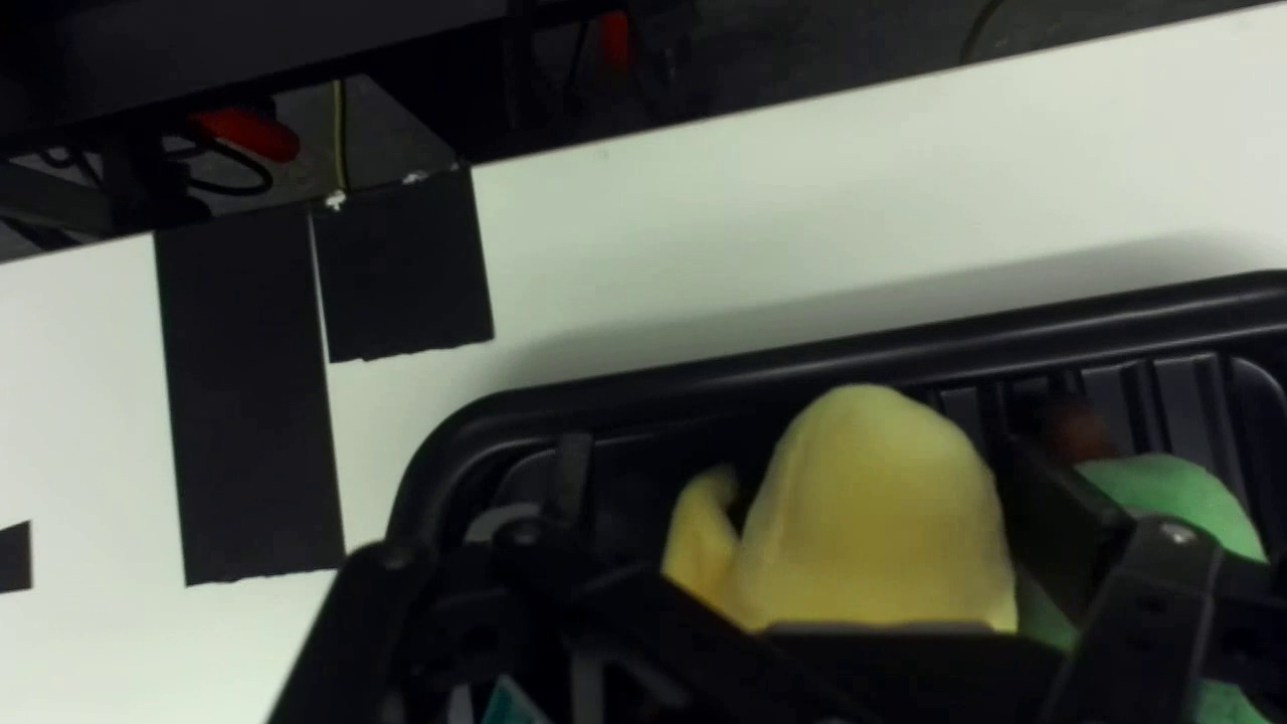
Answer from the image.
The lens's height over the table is 207mm.
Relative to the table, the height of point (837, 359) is 22mm.
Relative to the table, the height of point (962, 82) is 0mm.
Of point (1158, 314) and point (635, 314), point (635, 314) is lower.
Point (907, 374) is 21mm above the table.
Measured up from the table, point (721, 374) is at 23mm.
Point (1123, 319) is 25mm above the table.
